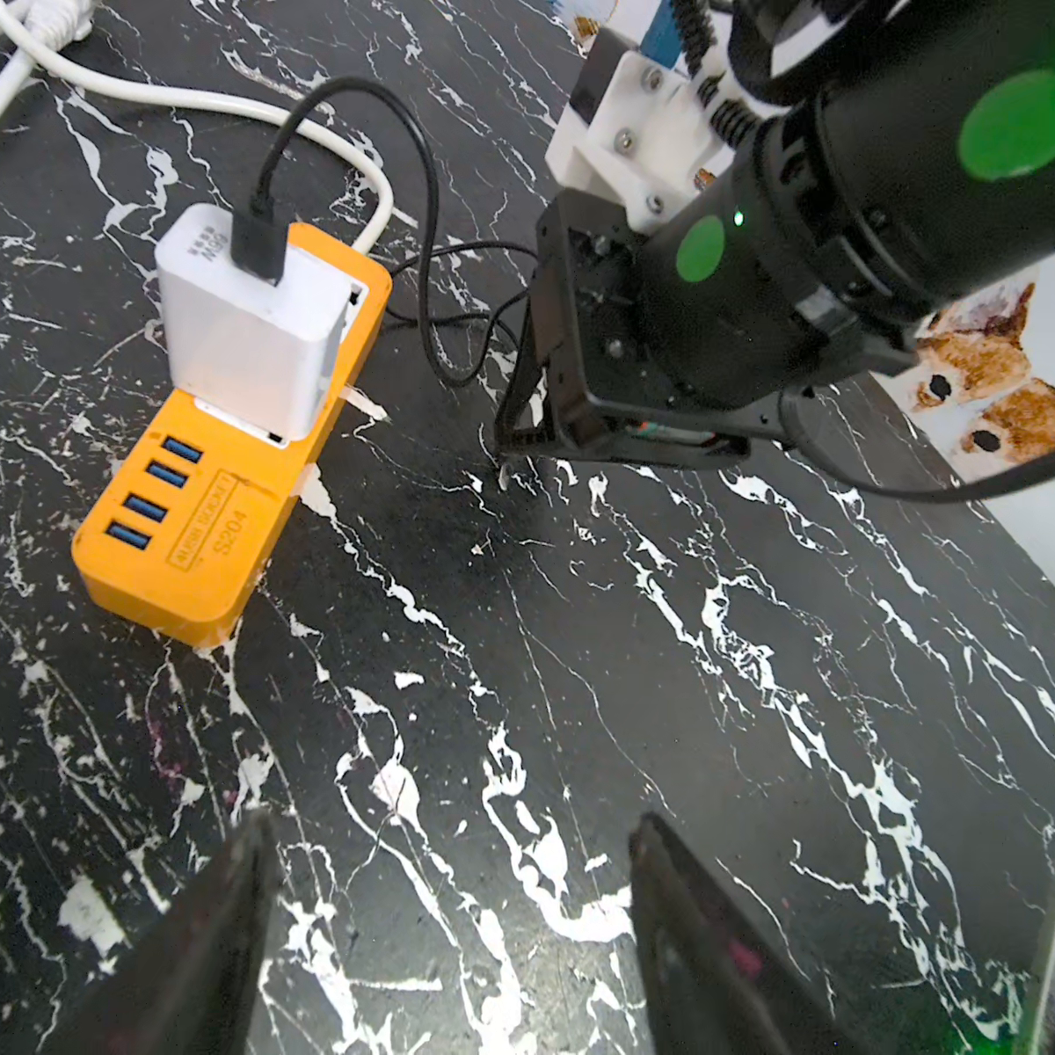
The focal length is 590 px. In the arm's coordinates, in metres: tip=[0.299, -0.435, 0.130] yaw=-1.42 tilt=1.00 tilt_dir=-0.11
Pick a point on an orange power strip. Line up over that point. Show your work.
Orange power strip: at (214, 494)
Where the gripper would land: (326, 845)
Error right in the image ≈ -0.051 m
Error up in the image ≈ 0.095 m
Image right, in the arm's axes = (cos(yaw), sin(yaw)) = (cos(-1.42), sin(-1.42)) = (0.150, -0.989)
Image up, in the arm's axes = (-sin(yaw), cos(yaw)) = (0.989, 0.150)
Move = error right · image right + error up · image up = -0.051 · (0.150, -0.989) + 0.095 · (0.989, 0.150) = (0.086, 0.065) m
New position = tip + move = (0.299, -0.435) + (0.086, 0.065) = (0.385, -0.370) m
Distance to move = √(0.086² + 0.065²) = 0.108 m
Already lined up (within 0.02 m)? 0.108 ≥ 0.02, so no
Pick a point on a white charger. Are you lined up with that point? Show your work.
White charger: at (251, 320)
Where the gripper would land: (326, 845)
Error right in the image ≈ -0.047 m
Error up in the image ≈ 0.121 m
Image right, in the arm's axes = (cos(yaw), sin(yaw)) = (cos(-1.42), sin(-1.42)) = (0.150, -0.989)
Image up, in the arm's axes = (-sin(yaw), cos(yaw)) = (0.989, 0.150)
Move = error right · image right + error up · image up = -0.047 · (0.150, -0.989) + 0.121 · (0.989, 0.150) = (0.113, 0.065) m
New position = tip + move = (0.299, -0.435) + (0.113, 0.065) = (0.412, -0.370) m
Distance to move = √(0.113² + 0.065²) = 0.130 m
Lined up (within 0.02 m)? 0.130 ≥ 0.02, so no
